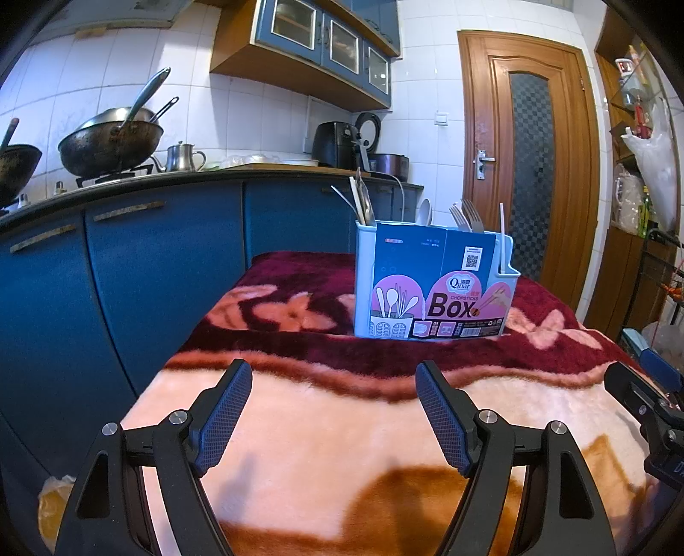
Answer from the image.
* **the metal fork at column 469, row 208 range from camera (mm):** 271
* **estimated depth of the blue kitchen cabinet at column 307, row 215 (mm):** 782
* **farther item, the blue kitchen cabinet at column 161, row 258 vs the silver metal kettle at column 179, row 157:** silver metal kettle
